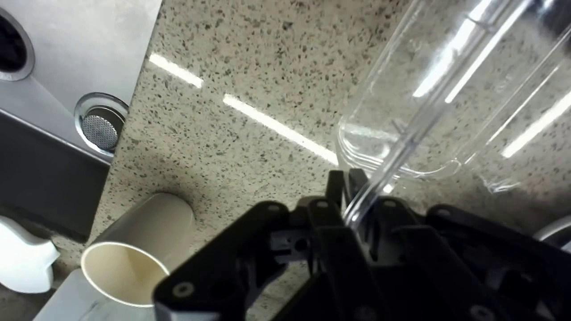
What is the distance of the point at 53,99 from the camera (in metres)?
0.504

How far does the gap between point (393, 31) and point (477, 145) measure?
0.130 m

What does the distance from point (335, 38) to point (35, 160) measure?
48.6 centimetres

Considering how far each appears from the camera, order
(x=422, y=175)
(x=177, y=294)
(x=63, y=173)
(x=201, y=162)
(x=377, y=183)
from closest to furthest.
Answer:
(x=177, y=294) < (x=377, y=183) < (x=422, y=175) < (x=201, y=162) < (x=63, y=173)

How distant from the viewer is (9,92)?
509 millimetres

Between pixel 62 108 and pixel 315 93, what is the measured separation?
1.425ft

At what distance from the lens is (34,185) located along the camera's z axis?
466 mm

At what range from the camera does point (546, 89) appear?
0.266 meters

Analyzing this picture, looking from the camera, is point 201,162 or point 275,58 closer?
point 275,58

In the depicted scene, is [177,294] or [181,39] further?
[181,39]

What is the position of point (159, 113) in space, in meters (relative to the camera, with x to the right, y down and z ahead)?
(-0.127, -0.047, 0.324)

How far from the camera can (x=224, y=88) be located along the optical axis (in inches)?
11.91

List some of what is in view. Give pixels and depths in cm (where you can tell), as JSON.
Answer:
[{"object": "container", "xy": [446, 121]}, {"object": "counter", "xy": [250, 147], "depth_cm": 33.2}]

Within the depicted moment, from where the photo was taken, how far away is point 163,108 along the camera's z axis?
320 mm

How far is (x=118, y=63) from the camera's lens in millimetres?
463

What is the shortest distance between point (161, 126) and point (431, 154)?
265 mm

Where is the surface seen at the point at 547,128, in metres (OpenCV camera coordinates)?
(0.223, -0.028, 0.281)

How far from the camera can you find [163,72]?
0.301 meters
